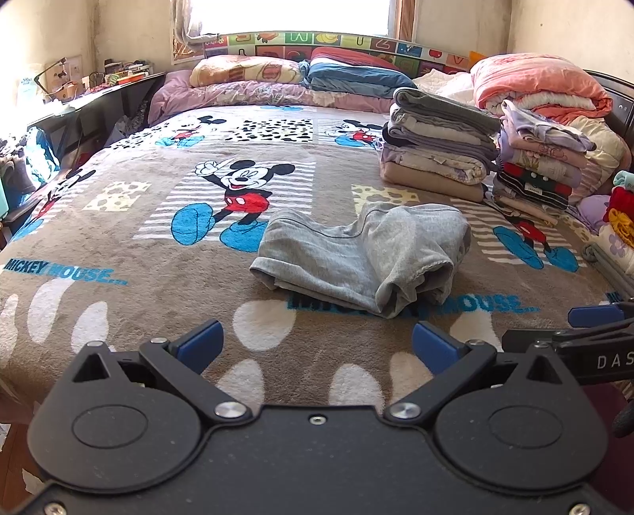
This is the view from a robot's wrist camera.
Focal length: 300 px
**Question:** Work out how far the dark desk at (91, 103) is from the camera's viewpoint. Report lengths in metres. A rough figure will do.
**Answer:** 0.97

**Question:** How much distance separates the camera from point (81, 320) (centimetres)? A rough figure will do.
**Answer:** 29

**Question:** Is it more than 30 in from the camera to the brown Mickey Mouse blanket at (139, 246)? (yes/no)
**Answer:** no

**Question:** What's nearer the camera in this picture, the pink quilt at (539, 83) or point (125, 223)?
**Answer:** point (125, 223)

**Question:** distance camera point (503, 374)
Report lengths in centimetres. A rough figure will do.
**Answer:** 8

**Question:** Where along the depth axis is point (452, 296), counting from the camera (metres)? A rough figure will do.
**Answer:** 0.38

